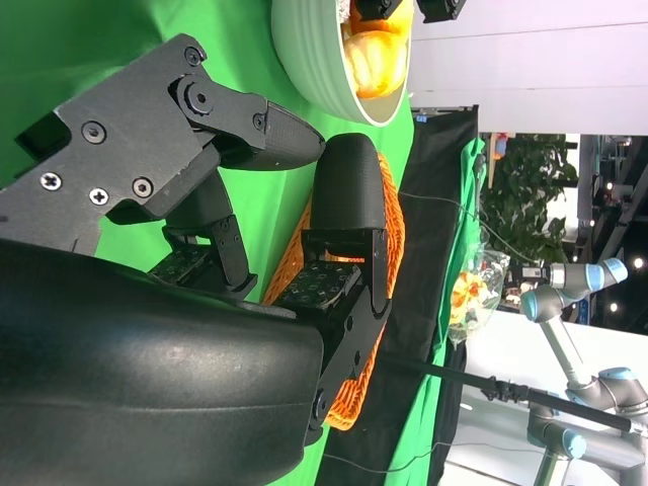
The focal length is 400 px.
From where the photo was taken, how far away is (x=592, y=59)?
2094 mm

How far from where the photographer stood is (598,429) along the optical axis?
4.635ft

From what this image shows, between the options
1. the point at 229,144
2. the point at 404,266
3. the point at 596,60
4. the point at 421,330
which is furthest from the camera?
the point at 596,60

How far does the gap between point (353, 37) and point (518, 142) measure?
4520mm

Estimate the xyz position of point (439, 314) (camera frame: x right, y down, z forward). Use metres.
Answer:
(0.272, 0.177, 0.962)

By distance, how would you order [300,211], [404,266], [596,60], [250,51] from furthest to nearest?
[596,60] → [404,266] → [300,211] → [250,51]

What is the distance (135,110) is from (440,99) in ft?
9.411

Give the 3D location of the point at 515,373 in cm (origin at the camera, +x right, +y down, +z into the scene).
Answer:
(85.3, 59.8, 178.0)

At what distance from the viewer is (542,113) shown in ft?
8.193

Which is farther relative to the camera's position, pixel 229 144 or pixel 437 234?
pixel 437 234

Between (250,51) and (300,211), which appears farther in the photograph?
(300,211)

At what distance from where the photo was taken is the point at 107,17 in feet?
0.763

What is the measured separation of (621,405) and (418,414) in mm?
1032

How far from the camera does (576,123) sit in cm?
245.5

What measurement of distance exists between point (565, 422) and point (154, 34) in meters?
1.552

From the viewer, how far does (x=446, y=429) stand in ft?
3.722

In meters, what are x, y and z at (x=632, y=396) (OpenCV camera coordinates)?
(1.083, 0.551, 1.388)

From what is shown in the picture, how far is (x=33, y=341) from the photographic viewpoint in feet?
0.199

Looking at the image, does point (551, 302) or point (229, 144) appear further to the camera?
point (551, 302)

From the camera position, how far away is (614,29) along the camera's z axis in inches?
76.39

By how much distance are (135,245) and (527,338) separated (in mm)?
1954

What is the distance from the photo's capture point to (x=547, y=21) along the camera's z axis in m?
2.027

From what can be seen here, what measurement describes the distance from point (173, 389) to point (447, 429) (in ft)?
4.111
